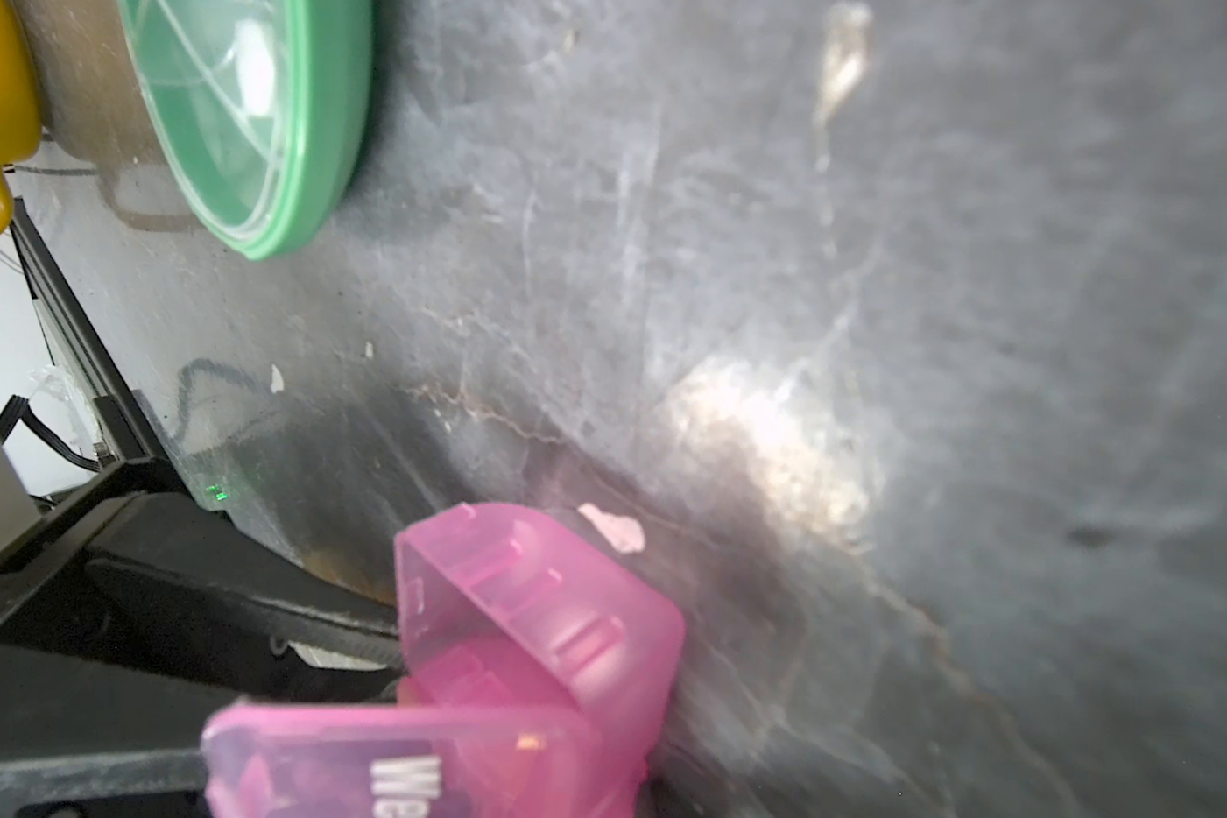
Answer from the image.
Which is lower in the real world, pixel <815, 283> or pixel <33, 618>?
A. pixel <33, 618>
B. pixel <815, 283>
B
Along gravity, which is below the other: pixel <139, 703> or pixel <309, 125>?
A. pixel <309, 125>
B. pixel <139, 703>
A
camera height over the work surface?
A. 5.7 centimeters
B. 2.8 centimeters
A
